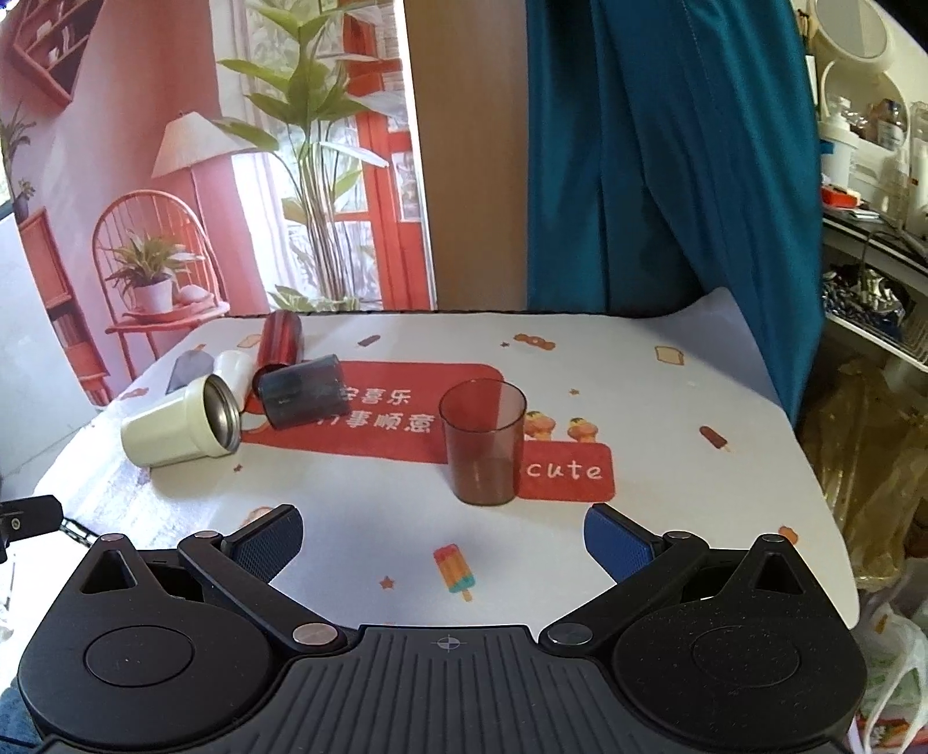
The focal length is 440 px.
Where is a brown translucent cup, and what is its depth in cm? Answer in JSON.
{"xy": [485, 444], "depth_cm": 32.0}
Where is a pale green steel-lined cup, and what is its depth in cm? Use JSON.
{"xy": [177, 424], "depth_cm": 39.4}
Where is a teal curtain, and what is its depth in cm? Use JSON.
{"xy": [667, 145], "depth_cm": 37.6}
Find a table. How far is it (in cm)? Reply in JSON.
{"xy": [667, 441], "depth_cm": 40.6}
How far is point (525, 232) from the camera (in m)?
0.629
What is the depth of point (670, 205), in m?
0.436
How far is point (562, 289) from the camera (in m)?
0.631
